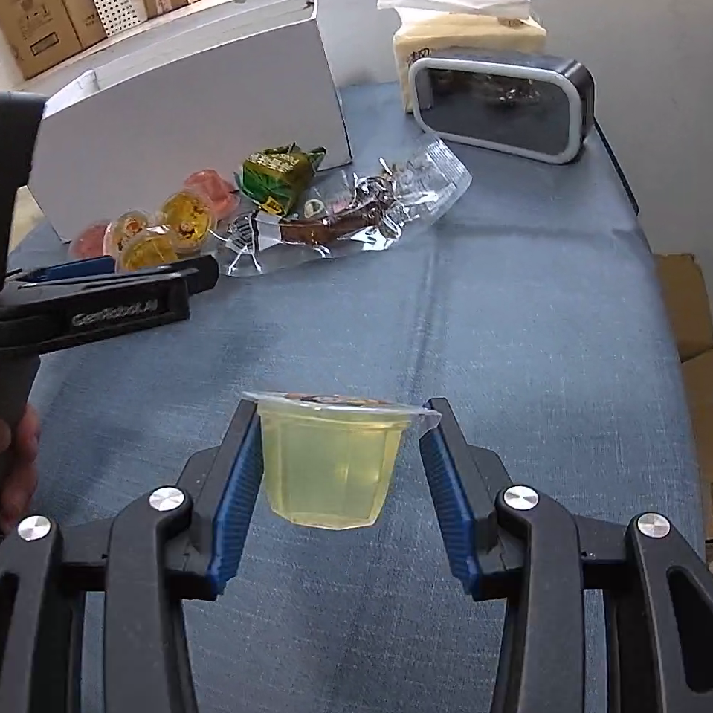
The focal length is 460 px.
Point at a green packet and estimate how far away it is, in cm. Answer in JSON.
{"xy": [275, 177], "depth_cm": 30.4}
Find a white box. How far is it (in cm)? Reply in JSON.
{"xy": [242, 83], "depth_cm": 30.0}
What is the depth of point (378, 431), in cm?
9.6
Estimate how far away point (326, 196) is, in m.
0.322
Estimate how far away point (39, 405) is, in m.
0.235
